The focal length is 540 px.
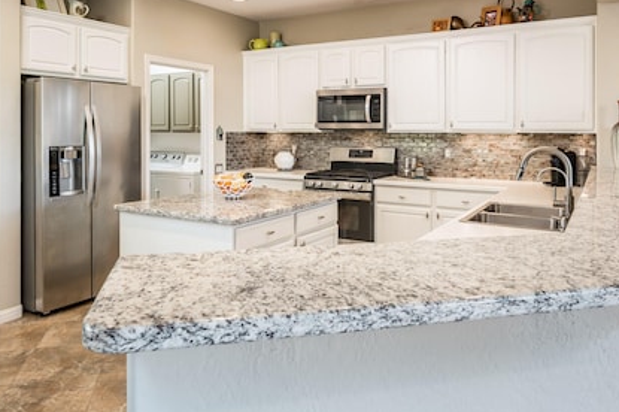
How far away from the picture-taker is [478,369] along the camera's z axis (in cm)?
96

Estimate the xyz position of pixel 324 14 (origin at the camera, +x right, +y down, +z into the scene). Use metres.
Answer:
(0.16, -2.04, 5.64)

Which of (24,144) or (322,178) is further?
(322,178)

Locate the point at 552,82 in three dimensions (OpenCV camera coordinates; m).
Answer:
(1.98, -1.00, 4.30)

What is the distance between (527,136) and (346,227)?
5.97 feet

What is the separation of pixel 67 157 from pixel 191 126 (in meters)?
2.40

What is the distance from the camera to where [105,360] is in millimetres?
3188

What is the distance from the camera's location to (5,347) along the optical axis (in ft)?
11.1

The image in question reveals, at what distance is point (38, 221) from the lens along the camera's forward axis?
12.7 ft

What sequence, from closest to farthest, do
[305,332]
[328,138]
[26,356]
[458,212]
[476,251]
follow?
[305,332]
[476,251]
[26,356]
[458,212]
[328,138]

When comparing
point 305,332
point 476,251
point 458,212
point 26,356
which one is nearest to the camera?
point 305,332

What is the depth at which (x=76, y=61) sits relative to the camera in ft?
13.6

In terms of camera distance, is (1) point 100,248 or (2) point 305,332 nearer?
(2) point 305,332

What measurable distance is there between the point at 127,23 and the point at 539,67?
3.47m

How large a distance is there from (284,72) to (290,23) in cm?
66

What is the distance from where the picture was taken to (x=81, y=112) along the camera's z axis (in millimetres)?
3972

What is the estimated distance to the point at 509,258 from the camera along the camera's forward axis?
96 centimetres

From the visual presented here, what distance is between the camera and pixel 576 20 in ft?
13.5

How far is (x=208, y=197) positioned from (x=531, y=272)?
2.91 metres

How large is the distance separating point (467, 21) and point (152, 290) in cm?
478

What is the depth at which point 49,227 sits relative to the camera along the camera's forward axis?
153 inches

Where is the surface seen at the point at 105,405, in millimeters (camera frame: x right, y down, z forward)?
(-987, 961, 2639)
